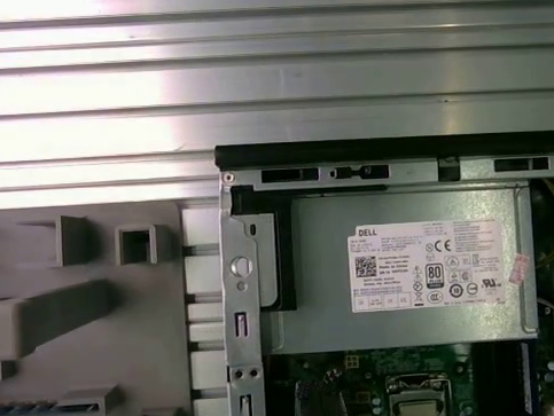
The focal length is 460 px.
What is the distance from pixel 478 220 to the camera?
22.2 centimetres

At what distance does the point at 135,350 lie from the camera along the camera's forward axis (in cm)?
37.0

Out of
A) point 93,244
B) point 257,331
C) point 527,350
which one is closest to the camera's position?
point 257,331

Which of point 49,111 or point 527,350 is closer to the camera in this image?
point 527,350

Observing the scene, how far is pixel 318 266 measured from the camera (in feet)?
0.73

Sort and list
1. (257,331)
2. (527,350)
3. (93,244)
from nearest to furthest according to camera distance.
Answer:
(257,331) < (527,350) < (93,244)

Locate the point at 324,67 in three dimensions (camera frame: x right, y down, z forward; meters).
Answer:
(0.040, -0.120, 0.390)

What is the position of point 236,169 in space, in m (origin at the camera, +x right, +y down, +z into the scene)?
(-0.019, -0.018, 0.215)

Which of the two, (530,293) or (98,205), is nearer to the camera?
(530,293)

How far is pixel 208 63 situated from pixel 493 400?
36.2 centimetres

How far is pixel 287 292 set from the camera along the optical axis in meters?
0.21

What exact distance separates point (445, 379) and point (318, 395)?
244 mm

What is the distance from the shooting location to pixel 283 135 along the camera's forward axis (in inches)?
15.20

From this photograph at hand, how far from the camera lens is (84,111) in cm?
38.9

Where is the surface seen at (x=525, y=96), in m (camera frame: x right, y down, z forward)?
(0.215, -0.096, 0.386)

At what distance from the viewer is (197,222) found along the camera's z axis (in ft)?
1.25

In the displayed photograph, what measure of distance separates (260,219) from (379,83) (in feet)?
0.76

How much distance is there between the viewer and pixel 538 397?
0.33 m

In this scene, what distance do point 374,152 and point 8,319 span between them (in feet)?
0.67

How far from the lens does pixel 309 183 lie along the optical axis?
0.21 metres

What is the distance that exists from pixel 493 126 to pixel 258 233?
0.897 feet

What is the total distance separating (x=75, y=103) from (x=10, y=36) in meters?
0.08

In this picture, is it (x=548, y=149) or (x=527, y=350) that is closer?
(x=548, y=149)
